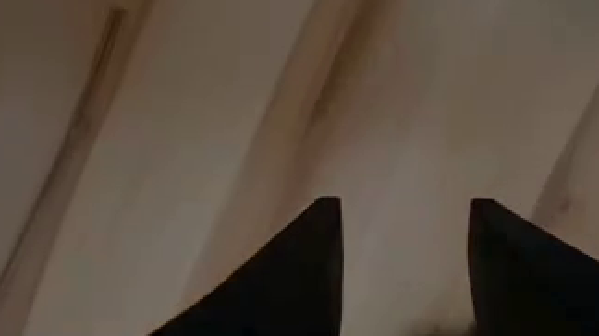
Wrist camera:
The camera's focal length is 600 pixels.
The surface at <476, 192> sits 0.19 metres from the camera.
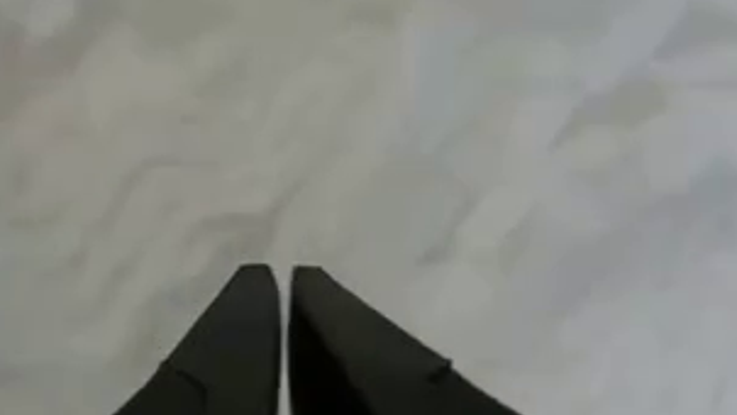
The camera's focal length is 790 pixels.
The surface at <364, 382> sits 0.08 metres from the camera.
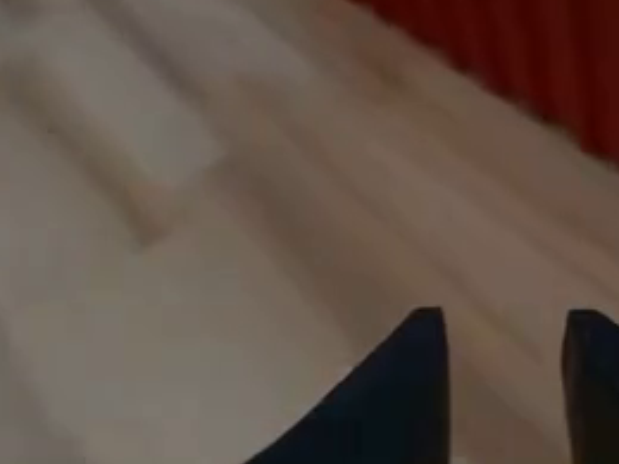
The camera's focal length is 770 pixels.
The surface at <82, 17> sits 0.53 metres from the camera.
